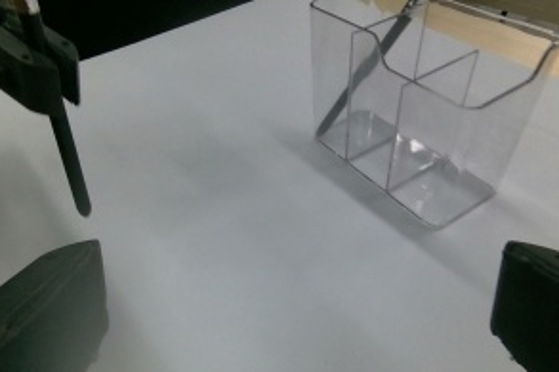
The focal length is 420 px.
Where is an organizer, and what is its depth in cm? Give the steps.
Position in the image: (432, 67)
Edges: (313, 48), (518, 141)
Apparent size = √((518 − 313)² + (141 − 48)²) = 225 px
True size ≈ 13.5 cm
Distance from the camera = focal length × true size / apparent size = 420 × 13.5 / 225 = 25.2 cm
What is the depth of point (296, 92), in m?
0.376
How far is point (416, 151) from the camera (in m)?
0.231
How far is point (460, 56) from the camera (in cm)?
24.2
